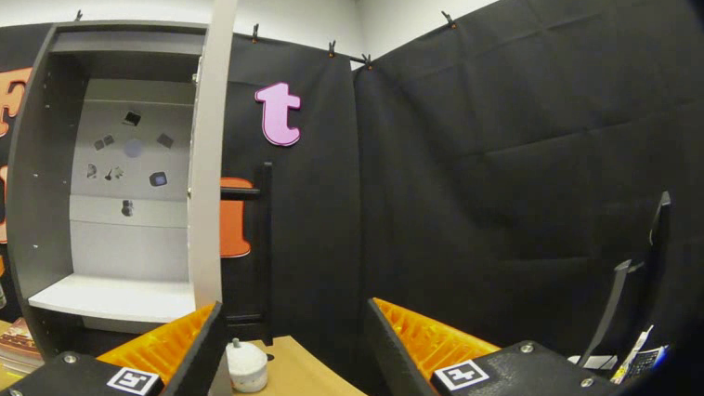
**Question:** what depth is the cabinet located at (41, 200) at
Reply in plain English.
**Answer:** The distance from the camera to the cabinet located at (41, 200) is 0.364 m.

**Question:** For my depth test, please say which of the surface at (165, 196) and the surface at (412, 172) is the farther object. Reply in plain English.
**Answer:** Of the surface at (165, 196) and the surface at (412, 172), the more distant from the viewpoint is the surface at (412, 172).

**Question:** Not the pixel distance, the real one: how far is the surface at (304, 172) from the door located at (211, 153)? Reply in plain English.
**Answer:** The direct distance between the surface at (304, 172) and the door located at (211, 153) works out to 0.991 m.

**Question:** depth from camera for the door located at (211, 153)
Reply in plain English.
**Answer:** In camera coordinates, the door located at (211, 153) has a depth of 0.153 m.

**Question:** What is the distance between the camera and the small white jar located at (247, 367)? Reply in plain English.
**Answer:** The z-distance from the camera to the small white jar located at (247, 367) is 0.574 m.

